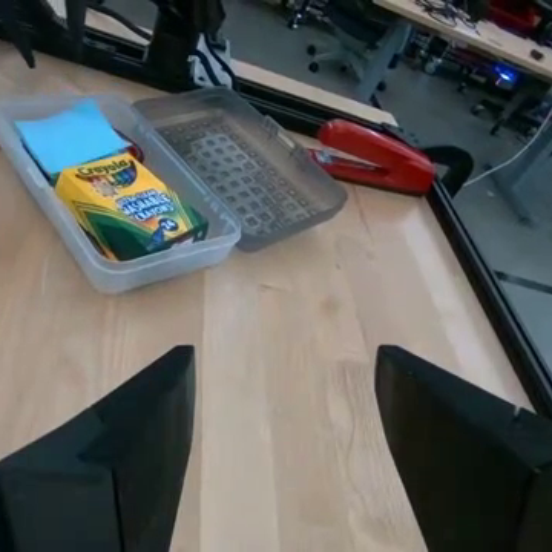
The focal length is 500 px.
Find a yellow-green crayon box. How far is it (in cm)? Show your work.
Position in the image: (134, 215)
Opposite edges: (74, 167), (168, 248)
Size in the image = √((168 - 74)² + (248 - 167)²) = 124 px
Actual size ≈ 9.5 cm
Depth = focal length · actual size / size in the image = 500 · 9.5 / 124 = 38.3 cm
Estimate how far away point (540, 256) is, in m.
2.616
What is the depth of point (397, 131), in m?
0.719
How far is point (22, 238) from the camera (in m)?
0.366
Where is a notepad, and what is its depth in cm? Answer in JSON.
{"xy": [69, 138], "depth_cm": 42.5}
